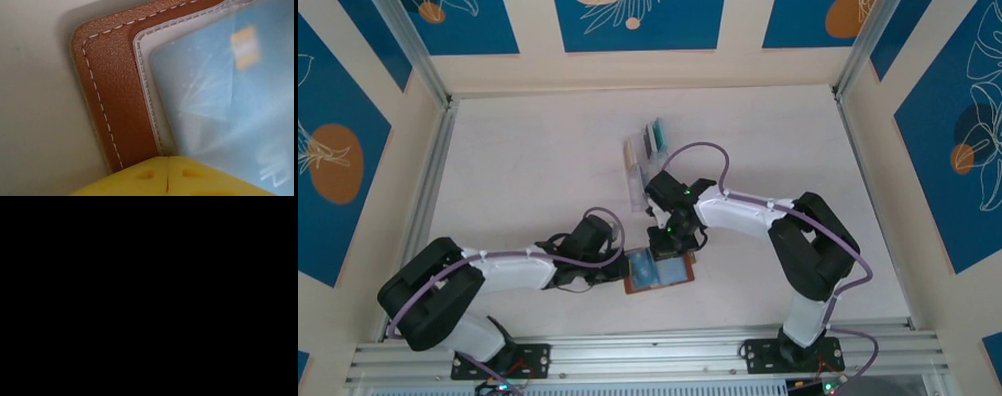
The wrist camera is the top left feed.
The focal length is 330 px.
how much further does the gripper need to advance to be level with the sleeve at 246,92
0.5in more.
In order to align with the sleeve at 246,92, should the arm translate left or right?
Right, no doubt.
